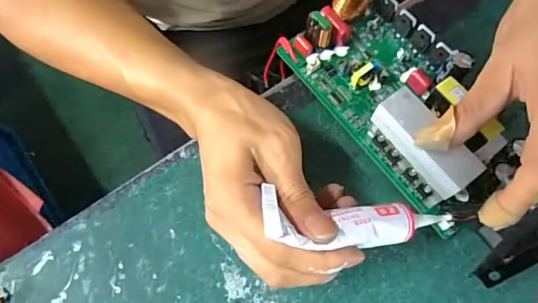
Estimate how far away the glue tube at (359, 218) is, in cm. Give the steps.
Endpoints: (261, 191), (451, 219)
Physical size ≈ 10.9 cm
Apparent size = √((451 - 261)² + (219 - 191)²) = 192 px
Focal length ≈ 410 px
Depth = focal length × physical size / apparent size = 410 × 10.9 / 192 = 23.3 cm
